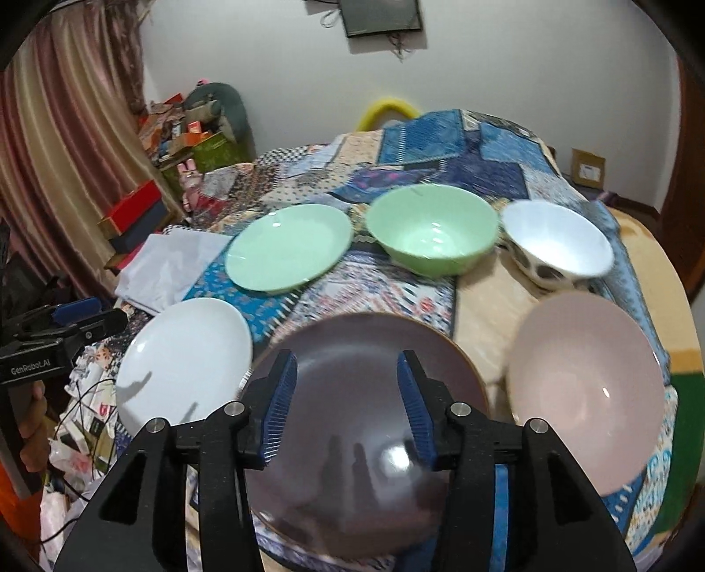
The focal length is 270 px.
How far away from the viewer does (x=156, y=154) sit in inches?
49.66

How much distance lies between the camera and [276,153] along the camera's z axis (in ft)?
3.180

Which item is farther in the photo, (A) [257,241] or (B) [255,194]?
(B) [255,194]

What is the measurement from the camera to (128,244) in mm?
787

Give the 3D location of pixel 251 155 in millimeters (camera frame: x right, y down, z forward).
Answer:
(-654, -958, 1662)

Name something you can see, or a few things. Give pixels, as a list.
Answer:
- pink bowl [591, 396]

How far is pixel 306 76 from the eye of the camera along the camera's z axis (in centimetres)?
119.7

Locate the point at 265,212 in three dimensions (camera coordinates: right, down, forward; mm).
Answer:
(-192, -196, 628)

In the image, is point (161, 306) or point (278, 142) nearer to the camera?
point (161, 306)

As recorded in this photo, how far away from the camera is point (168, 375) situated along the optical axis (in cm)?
25.8

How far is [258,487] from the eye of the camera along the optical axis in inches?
6.05

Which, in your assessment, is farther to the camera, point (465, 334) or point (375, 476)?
point (465, 334)

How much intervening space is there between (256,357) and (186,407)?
0.096 m

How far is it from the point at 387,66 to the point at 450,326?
151.2 cm

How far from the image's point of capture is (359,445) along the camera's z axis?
17.5 centimetres

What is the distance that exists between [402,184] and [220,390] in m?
0.420

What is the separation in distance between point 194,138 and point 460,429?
171.9cm

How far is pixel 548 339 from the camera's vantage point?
171 mm
